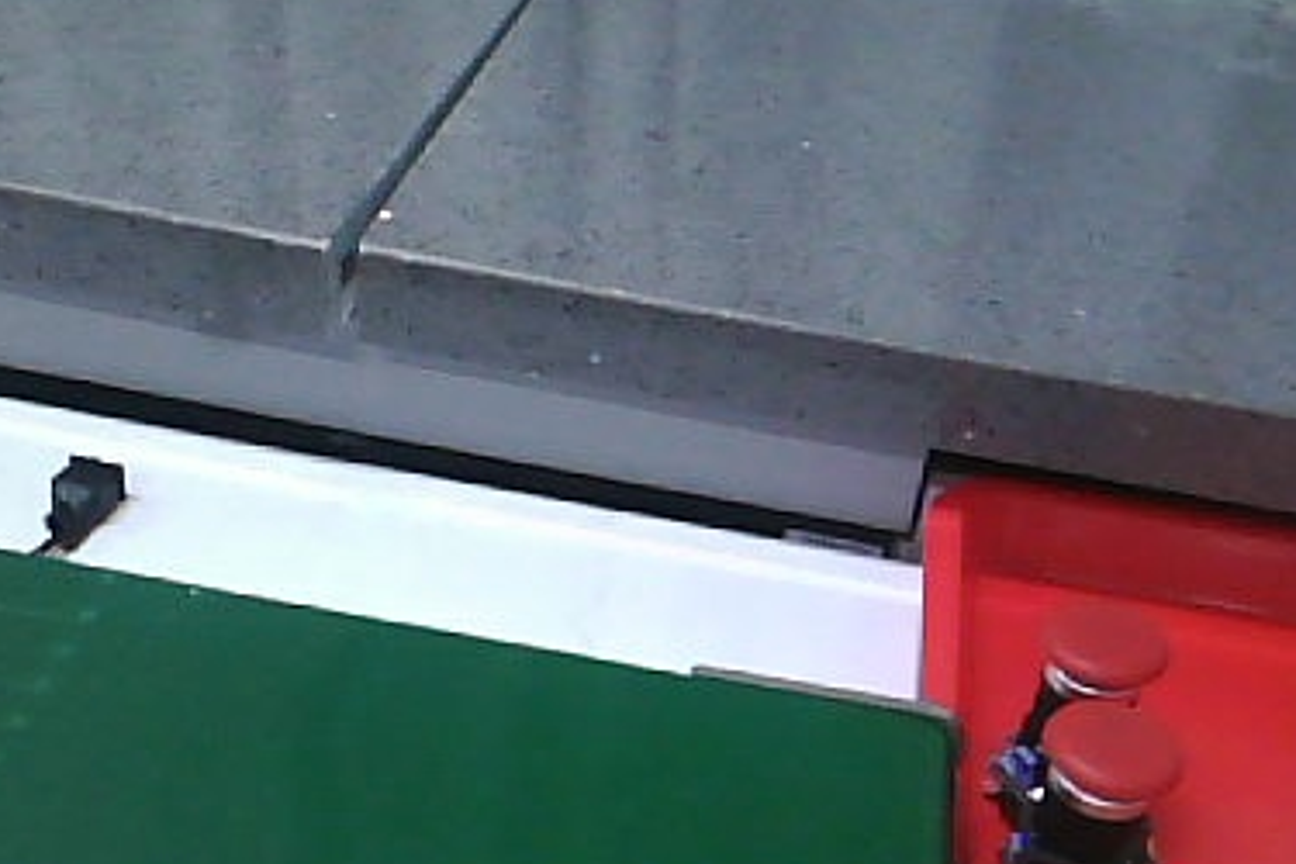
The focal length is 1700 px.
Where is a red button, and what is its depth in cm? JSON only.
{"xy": [1107, 644], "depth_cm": 49.8}
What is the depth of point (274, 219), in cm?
61.5
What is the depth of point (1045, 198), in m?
0.71
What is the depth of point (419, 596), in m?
0.61
